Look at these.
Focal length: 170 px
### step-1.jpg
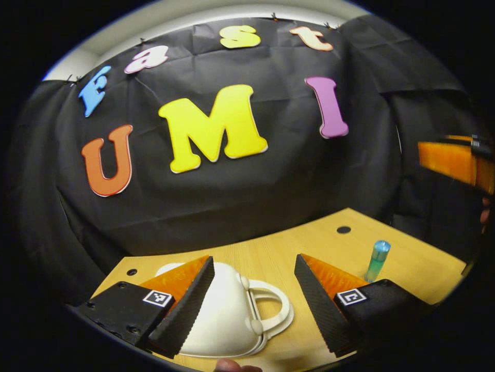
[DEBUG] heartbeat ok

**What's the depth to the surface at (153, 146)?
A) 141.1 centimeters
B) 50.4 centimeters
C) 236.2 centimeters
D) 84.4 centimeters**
B

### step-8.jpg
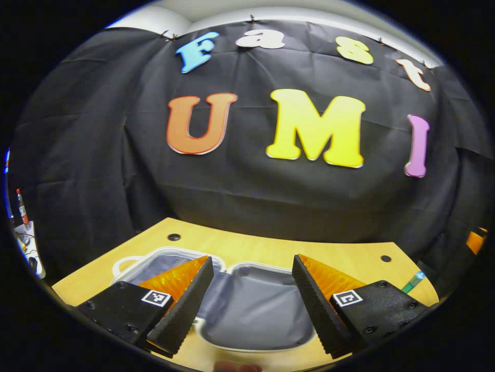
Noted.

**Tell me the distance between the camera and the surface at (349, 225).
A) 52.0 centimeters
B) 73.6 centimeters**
A

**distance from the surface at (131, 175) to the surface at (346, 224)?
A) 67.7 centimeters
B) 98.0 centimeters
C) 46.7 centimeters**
B

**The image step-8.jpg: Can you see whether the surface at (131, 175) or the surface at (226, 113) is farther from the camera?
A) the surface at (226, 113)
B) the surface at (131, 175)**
B

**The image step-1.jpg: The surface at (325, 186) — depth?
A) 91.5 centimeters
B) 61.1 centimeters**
B

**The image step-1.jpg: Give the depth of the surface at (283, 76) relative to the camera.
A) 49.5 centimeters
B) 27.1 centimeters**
A

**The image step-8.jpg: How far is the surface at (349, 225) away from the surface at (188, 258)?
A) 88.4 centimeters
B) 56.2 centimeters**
B

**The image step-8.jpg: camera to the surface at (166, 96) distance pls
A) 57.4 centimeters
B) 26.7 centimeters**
A

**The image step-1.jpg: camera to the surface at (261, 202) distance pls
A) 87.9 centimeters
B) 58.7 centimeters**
B

